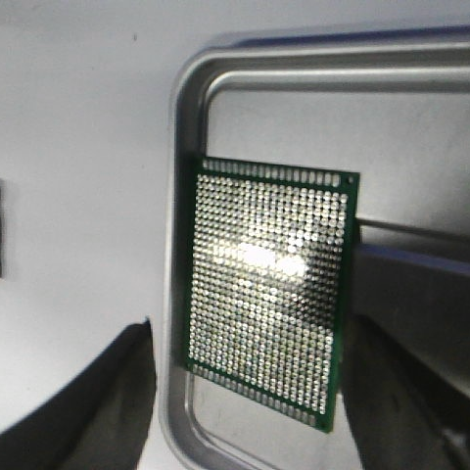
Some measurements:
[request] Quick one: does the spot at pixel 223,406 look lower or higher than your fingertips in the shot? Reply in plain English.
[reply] In the shot, the spot at pixel 223,406 appears lower than the fingertips.
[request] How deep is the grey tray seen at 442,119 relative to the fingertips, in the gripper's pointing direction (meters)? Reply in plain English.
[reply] The along-axis distance from the fingertips to the grey tray seen at 442,119 works out to 0.024 meters.
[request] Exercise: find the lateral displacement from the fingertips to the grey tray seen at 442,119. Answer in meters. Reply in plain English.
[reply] Centering the tool tip on the grey tray seen at 442,119 calls for a sideways translation of 0.047 meters to the right.
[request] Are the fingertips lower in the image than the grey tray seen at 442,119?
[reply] Yes.
